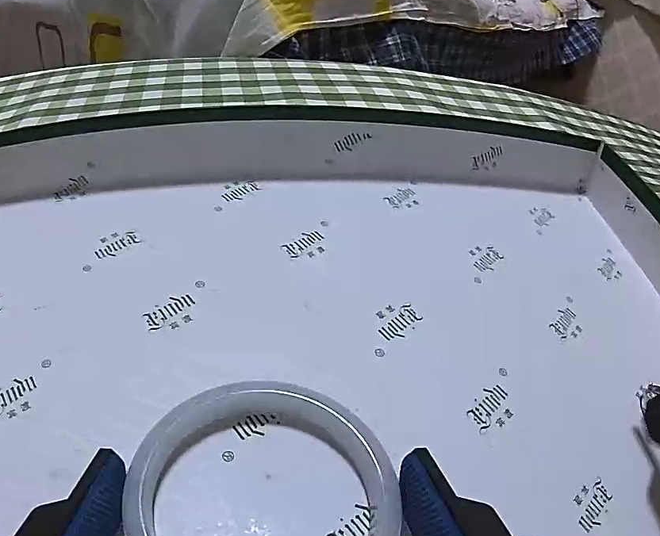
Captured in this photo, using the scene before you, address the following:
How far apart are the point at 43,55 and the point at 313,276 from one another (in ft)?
2.414

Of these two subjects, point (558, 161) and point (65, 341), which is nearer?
point (65, 341)

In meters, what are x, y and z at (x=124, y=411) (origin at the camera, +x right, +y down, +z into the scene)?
(-0.059, 0.040, 0.127)

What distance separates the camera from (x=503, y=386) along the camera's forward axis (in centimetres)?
15.5

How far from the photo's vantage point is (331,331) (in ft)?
0.527

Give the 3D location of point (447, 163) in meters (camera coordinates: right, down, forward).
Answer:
(0.059, -0.053, 0.237)

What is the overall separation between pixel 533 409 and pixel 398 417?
0.049 metres

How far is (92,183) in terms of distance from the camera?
199 millimetres

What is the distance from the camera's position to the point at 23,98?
0.320m

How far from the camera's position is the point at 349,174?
22.8cm

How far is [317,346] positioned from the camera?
6.12 inches

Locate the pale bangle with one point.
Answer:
(262,510)

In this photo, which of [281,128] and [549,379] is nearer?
[549,379]

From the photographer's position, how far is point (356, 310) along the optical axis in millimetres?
169

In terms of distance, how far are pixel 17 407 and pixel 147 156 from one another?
121 mm

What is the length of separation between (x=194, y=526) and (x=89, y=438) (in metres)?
0.040

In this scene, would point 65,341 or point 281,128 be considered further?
point 281,128

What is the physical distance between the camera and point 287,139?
0.212 metres
